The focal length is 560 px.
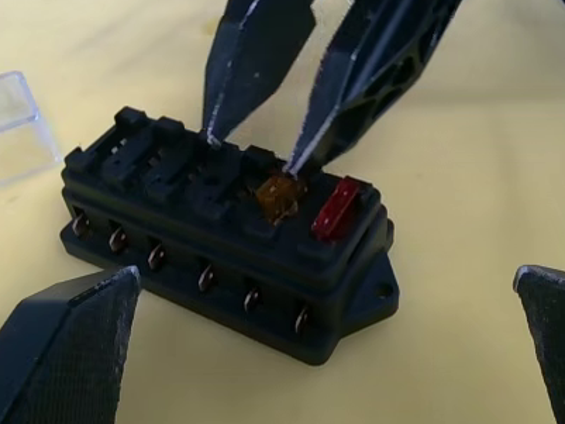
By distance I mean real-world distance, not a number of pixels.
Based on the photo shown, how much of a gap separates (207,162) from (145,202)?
2.0cm

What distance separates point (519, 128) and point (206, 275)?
5.17 inches

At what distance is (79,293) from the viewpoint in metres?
0.079

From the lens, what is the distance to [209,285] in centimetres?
15.1

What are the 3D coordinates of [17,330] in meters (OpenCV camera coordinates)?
(-0.034, 0.015, 0.069)

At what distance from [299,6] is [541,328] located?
0.359 ft

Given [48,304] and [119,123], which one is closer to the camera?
[48,304]

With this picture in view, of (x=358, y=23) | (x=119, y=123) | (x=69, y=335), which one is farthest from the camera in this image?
(x=119, y=123)

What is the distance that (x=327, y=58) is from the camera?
0.420 feet

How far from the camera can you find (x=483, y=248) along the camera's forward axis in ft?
0.550

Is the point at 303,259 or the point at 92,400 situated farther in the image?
the point at 303,259

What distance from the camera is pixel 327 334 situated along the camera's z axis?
143mm

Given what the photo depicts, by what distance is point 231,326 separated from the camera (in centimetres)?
15.2

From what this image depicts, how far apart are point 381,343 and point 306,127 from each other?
6.1cm

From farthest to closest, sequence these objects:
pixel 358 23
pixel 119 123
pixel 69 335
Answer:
1. pixel 119 123
2. pixel 358 23
3. pixel 69 335

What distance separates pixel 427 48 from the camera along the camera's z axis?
13.7 cm

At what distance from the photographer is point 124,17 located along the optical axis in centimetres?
28.0

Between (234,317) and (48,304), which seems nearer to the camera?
(48,304)

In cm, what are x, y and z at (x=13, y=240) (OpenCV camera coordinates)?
(-9.1, 1.0, 18.3)

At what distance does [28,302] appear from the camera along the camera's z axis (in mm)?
76

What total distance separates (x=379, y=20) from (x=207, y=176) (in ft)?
0.196

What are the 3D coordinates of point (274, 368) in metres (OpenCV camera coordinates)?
(-0.003, 0.042, 0.145)

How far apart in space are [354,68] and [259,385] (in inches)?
3.21
